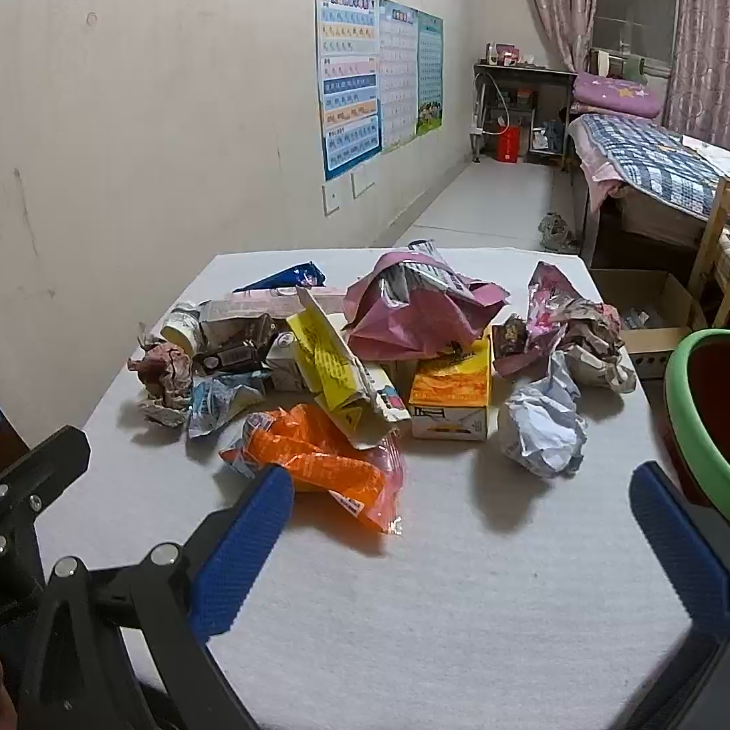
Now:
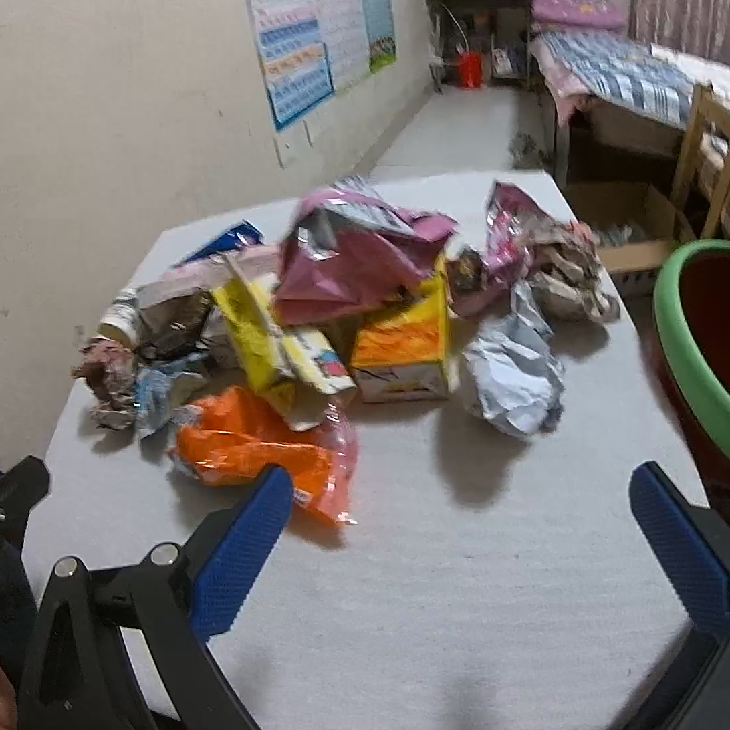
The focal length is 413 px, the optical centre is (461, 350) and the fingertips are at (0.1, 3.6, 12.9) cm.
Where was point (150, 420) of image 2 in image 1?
[203, 422]
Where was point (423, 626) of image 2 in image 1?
[447, 630]
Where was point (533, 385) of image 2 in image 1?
[562, 433]
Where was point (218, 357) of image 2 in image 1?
[275, 380]
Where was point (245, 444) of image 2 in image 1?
[310, 453]
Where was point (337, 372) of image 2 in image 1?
[398, 405]
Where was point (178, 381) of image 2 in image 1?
[239, 392]
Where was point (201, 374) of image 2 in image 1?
[259, 391]
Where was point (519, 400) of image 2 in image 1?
[552, 443]
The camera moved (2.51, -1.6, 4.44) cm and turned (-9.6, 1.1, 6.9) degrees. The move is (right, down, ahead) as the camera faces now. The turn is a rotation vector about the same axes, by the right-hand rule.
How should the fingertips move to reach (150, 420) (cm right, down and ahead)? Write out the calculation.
Match in image 1: (203, 422)
Lens distortion: too large to triangulate
Depth ≈ 23.6 cm
Right of the camera ≈ -22.9 cm
Down from the camera ≈ 5.1 cm
From the fingertips = (right, down, depth) − fingertips = (-22.9, 5.1, 23.6) − (0.1, 3.6, 12.9) = (-23.0, 1.5, 10.7) cm
Between the fingers? no
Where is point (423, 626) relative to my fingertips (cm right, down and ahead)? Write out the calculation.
Match in image 1: (447, 630)
Lens distortion: noticeable, but triangulation still works here
Without the rotation = (447, 630) rotated by (9.6, -1.1, -6.9) degrees = (467, 539)
Shift in y = 539 − 626 = -87 px
Pixels from centre = 539 − 350 = 189 px
Depth = (focal length × move down − pixels from centre × move ahead) / shift = (413 × (-1.6) − 189 × 4.44) / (-87) = (-660.8 − 839.16) / (-87) = -1499.96 / (-87) = 17.2 cm
Right of the camera ≈ -1.9 cm
Down from the camera ≈ 13.8 cm
From the fingertips = (right, down, depth) − fingertips = (-1.9, 13.8, 17.2) − (0.1, 3.6, 12.9) = (-2.0, 10.2, 4.3) cm
Between the fingers? no
